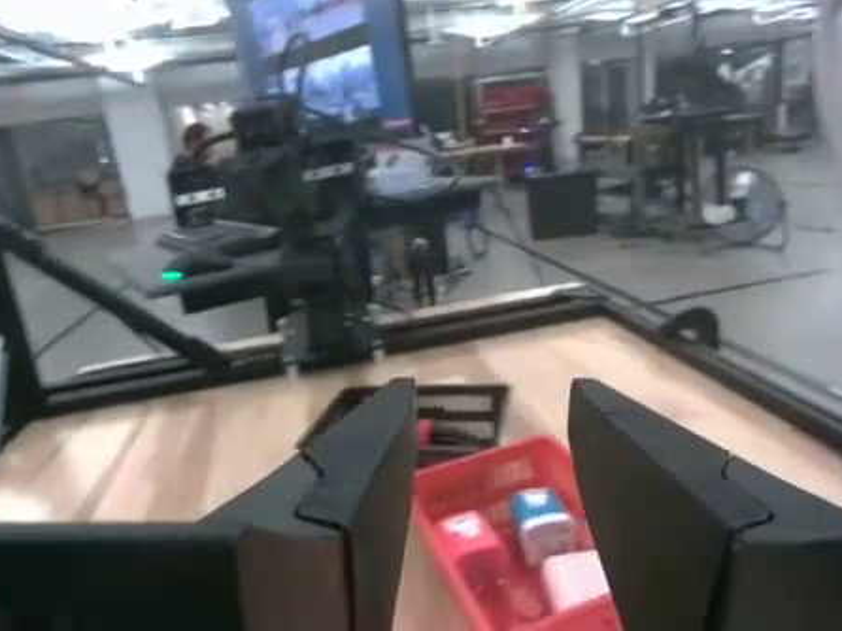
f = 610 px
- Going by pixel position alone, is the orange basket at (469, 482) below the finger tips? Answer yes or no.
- Yes
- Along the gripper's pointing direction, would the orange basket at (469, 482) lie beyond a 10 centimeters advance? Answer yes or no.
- Yes
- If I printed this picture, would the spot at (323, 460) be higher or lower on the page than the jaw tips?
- Lower
